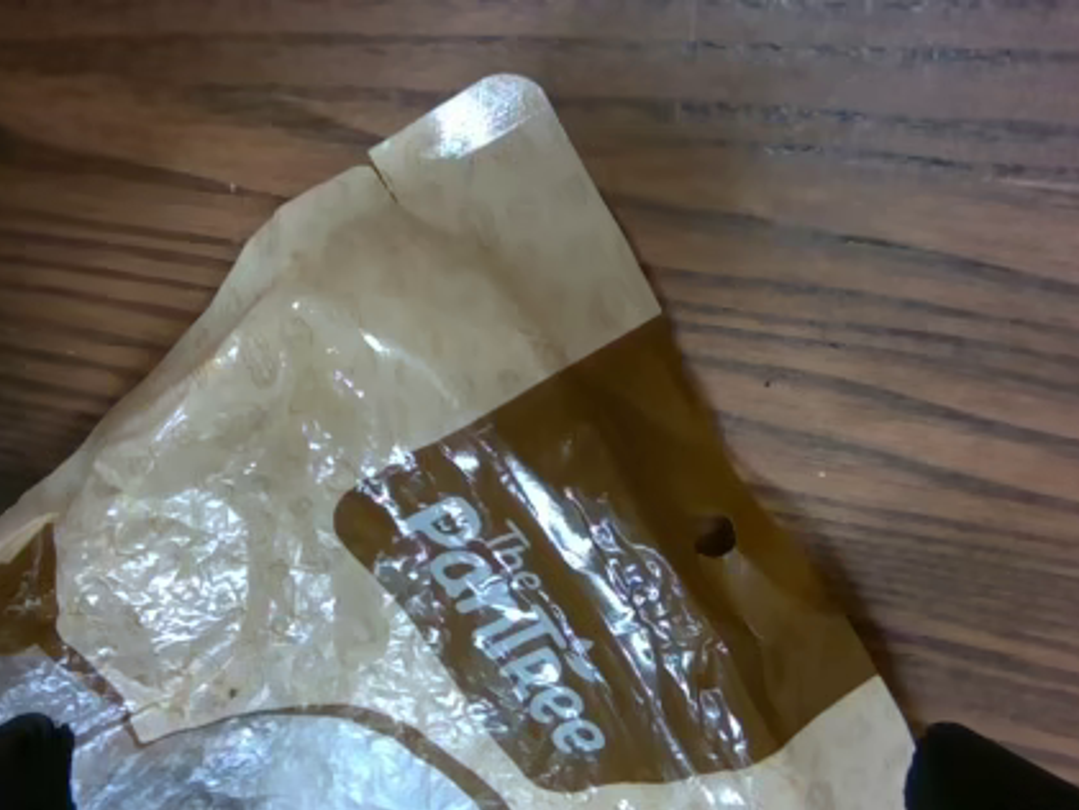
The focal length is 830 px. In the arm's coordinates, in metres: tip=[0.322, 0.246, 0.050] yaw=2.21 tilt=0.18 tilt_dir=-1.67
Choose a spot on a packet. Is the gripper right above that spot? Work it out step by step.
Packet: at (411, 613)
Spot straight below the gripper: (545, 595)
Offset right in the image ≈ -0.022 m
Offset up in the image ≈ -0.005 m
Image right, in the arm's axes = (cos(yaw), sin(yaw)) = (cos(2.21), sin(2.21)) = (-0.597, 0.803)
Image up, in the arm's axes = (-sin(yaw), cos(yaw)) = (-0.803, -0.597)
Move = offset right × image right + offset up × image up = -0.022 × (-0.597, 0.803) + (-0.005) × (-0.803, -0.597) = (0.017, -0.015) m
Goal = tip + move = (0.322, 0.246) + (0.017, -0.015) = (0.339, 0.231) m
Distance to move = √(0.017² + (-0.015)²) = 0.023 m
Lined up (within 0.02 m)? 0.023 ≥ 0.02, so no
